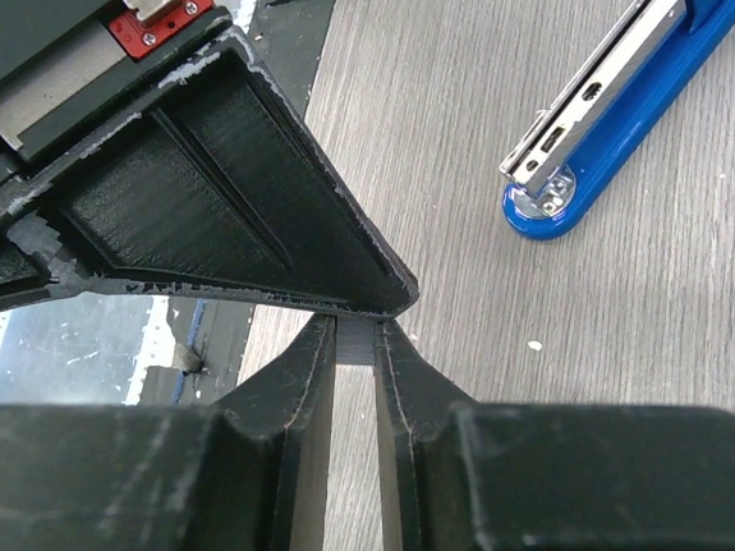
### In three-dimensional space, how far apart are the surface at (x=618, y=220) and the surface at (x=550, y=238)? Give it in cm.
The segment joining the surface at (x=618, y=220) and the surface at (x=550, y=238) has a length of 2.8 cm.

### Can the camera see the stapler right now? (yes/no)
Yes.

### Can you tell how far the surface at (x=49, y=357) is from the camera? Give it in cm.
The surface at (x=49, y=357) appears at a camera distance of 50.0 cm.

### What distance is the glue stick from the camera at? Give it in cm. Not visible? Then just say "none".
none

